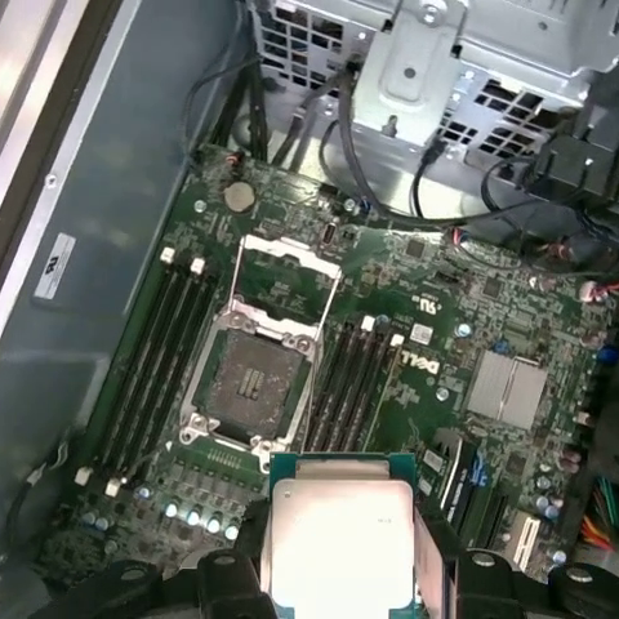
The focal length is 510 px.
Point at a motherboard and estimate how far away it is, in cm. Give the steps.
Position in the image: (297, 323)
Opposite edges: (116, 356), (558, 519)
Apparent size = √((558 − 116)² + (519 − 356)²) = 471 px
Physical size ≈ 30.2 cm
Distance = focal length × physical size / apparent size = 510 × 30.2 / 471 = 32.7 cm
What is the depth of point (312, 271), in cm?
34.0
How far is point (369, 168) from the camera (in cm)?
36.1
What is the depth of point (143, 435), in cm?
32.8
